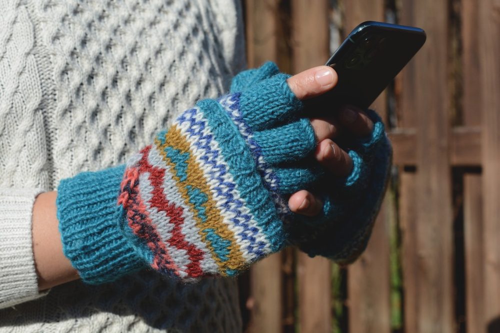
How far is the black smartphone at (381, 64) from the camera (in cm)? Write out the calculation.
Opposite edges: (400, 24), (331, 101)
Real size across the view ≈ 6.4 cm
Apparent size = √((400 - 331)² + (101 - 24)²) = 103 px
Focal length ≈ 1090 px
Depth = focal length · real size / apparent size = 1090 · 6.4 / 103 = 67.7 cm
